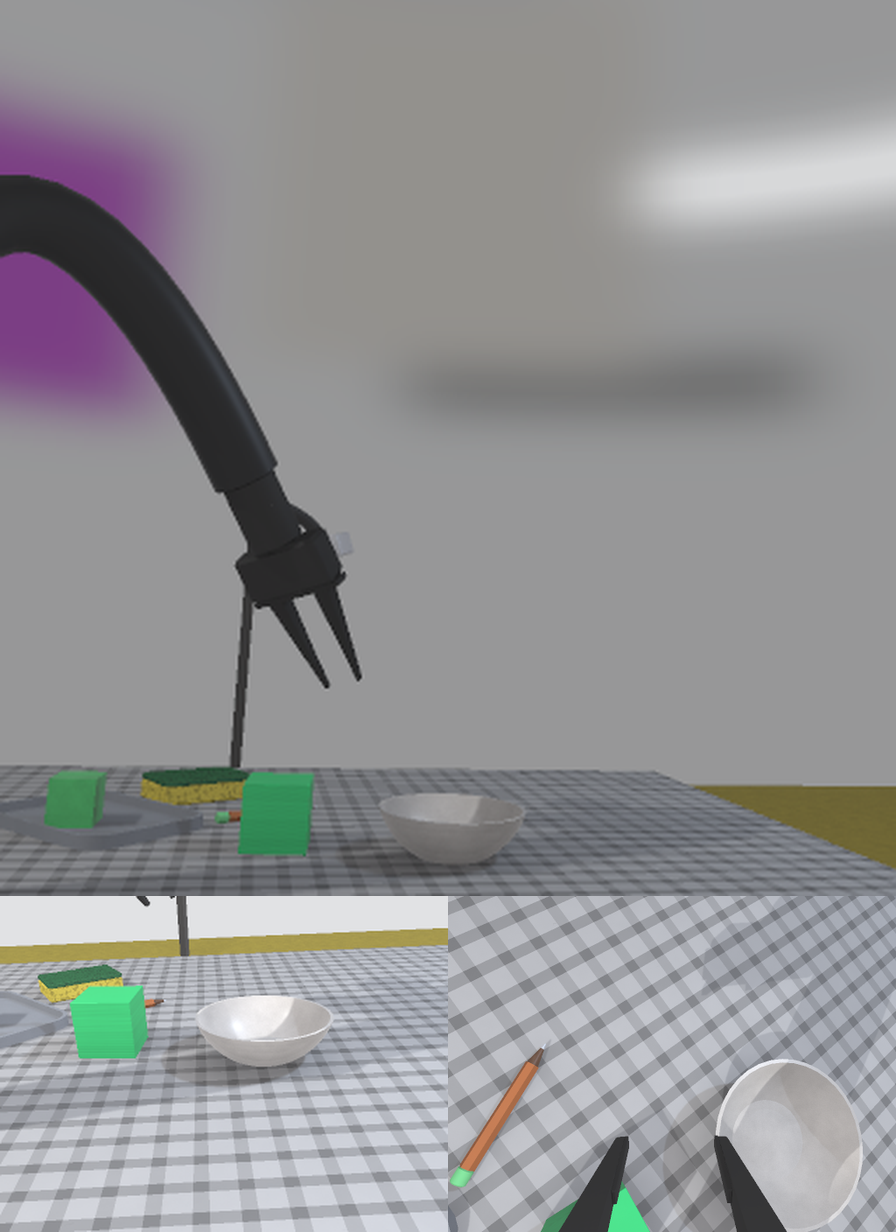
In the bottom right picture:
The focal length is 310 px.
Q: my fingertips and the pencil, less than 10 inches apart?
A: yes
Q: my fingertips and the bowl, less than 18 inches apart?
A: yes
